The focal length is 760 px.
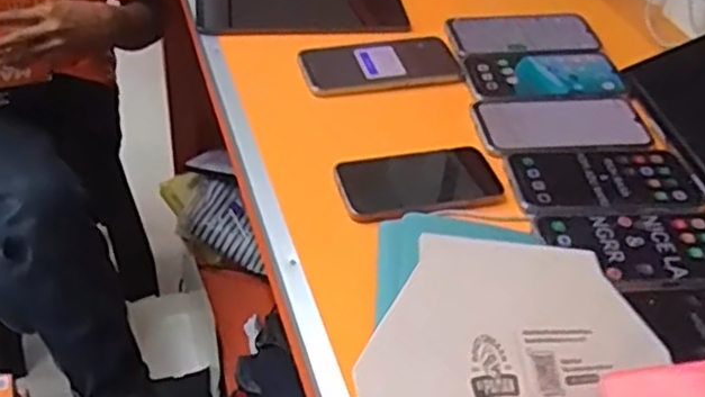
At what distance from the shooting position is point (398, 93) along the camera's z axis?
804 millimetres

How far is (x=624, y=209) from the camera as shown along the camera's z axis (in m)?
0.702

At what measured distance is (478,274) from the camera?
0.405 metres

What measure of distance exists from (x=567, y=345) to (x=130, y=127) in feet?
3.980

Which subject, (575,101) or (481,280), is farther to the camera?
(575,101)

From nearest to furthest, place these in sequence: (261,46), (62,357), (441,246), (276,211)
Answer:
(441,246)
(276,211)
(261,46)
(62,357)

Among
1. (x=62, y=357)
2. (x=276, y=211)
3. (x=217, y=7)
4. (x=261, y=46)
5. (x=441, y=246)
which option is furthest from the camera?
(x=217, y=7)

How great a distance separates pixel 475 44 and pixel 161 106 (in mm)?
808

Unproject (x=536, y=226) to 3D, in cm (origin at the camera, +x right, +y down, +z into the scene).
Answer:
(16.1, 2.5, 68.1)

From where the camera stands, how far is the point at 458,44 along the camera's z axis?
2.902ft

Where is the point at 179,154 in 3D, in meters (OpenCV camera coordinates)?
(-0.367, -0.093, 1.580)

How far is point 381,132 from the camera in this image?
2.474 feet

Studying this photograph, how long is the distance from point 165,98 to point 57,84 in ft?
1.111

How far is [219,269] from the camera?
1.448 metres

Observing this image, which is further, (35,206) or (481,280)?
(35,206)

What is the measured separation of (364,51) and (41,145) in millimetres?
553

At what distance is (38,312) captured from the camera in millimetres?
966

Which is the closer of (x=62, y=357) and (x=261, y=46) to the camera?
(x=261, y=46)

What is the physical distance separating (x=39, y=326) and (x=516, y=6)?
73.9cm

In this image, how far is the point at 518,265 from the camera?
430mm

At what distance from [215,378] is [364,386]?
1.047 metres

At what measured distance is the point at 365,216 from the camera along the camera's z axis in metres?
0.675

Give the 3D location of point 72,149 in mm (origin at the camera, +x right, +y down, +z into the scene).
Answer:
(-474, -84, 1249)
